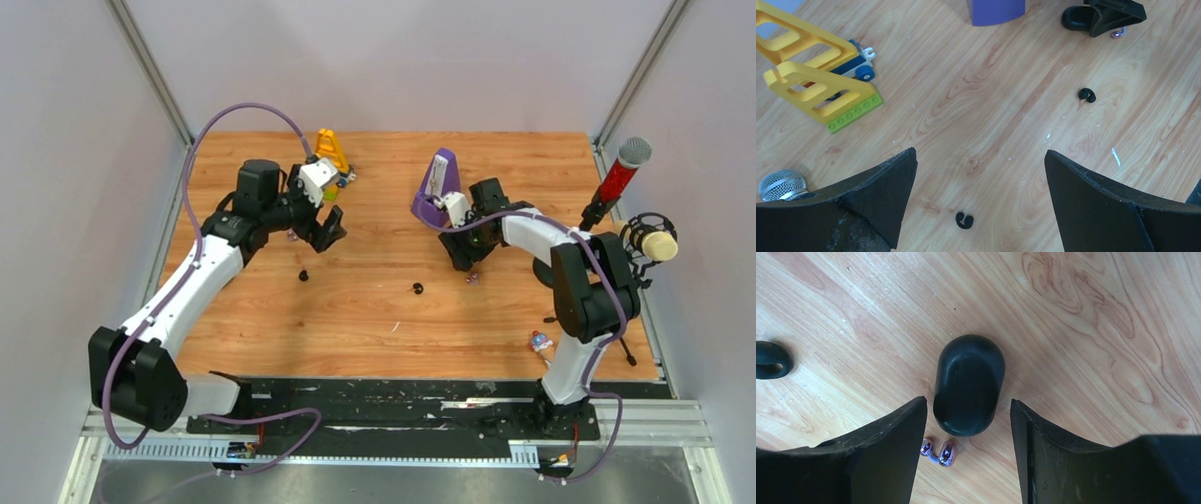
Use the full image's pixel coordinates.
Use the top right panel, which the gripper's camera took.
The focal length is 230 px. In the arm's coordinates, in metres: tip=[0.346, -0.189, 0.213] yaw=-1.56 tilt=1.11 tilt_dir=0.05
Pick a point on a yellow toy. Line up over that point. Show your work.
Yellow toy: at (814, 79)
Going straight down, the gripper lands at: (991, 167)
Error right in the picture ≈ -0.205 m
Error up in the picture ≈ 0.097 m
Picture right, in the arm's axes = (cos(yaw), sin(yaw)) = (cos(-1.56), sin(-1.56)) = (0.011, -1.000)
Picture up, in the arm's axes = (-sin(yaw), cos(yaw)) = (1.000, 0.011)
Move = error right × picture right + error up × picture up = -0.205 × (0.011, -1.000) + 0.097 × (1.000, 0.011) = (0.095, 0.206) m
New position = tip + move = (0.346, -0.189) + (0.095, 0.206) = (0.441, 0.017) m
Distance to move = √(0.095² + 0.206²) = 0.227 m
Already lined up (within 0.02 m)? 0.227 ≥ 0.02, so no
